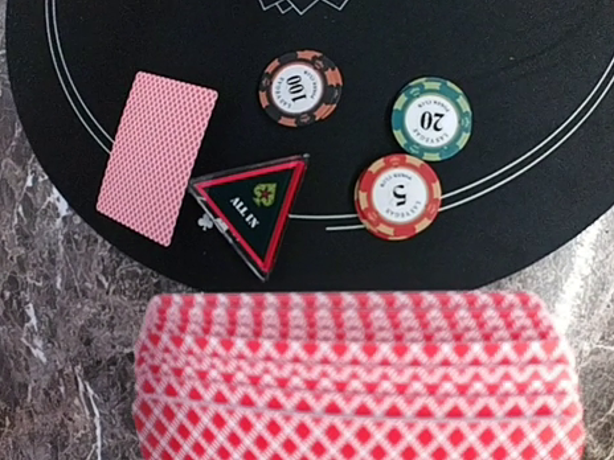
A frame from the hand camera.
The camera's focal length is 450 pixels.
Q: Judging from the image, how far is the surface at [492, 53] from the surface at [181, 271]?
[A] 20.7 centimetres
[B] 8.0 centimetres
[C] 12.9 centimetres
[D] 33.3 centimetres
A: [A]
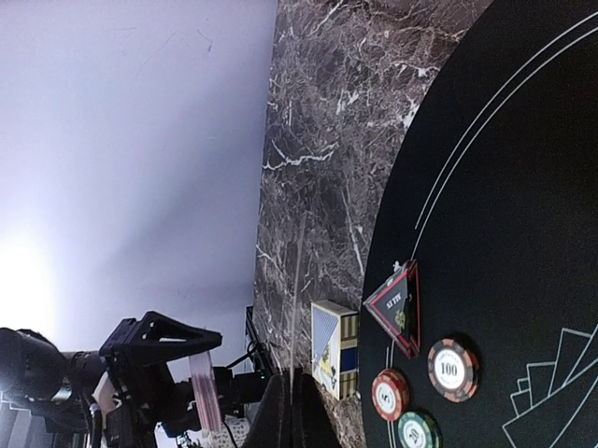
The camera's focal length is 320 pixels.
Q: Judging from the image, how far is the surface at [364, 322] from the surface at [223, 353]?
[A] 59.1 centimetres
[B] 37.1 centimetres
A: [A]
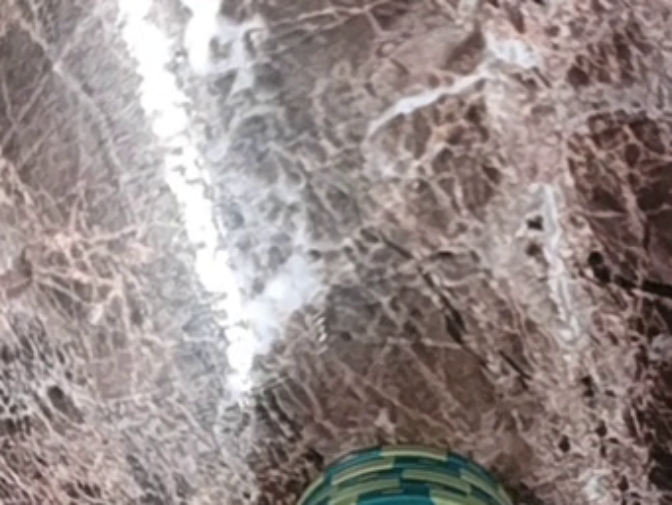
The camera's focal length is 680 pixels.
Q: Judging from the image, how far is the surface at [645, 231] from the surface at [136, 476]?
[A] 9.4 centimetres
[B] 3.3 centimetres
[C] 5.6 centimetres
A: [A]
